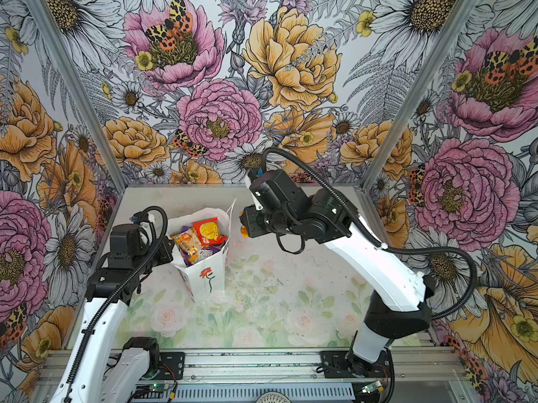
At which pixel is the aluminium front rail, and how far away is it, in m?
(175, 373), 0.733 m
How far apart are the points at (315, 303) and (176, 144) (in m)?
0.823
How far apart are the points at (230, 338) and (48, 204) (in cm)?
69.2
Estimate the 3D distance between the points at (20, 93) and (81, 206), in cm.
39.2
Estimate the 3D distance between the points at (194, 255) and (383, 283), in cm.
50.1
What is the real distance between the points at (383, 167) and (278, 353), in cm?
90.9
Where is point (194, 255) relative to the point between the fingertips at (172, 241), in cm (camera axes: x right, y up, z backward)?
6.3, -4.1, -1.4
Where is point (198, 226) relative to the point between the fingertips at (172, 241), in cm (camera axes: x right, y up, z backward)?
7.3, 4.2, -3.5
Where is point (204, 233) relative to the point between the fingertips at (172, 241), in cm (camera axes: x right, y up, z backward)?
9.1, 2.2, -3.3
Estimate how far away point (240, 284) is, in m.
0.914
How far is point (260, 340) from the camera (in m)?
0.804
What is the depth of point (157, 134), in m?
1.048
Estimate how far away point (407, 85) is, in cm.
91.5
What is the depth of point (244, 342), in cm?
80.0
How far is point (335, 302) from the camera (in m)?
0.885
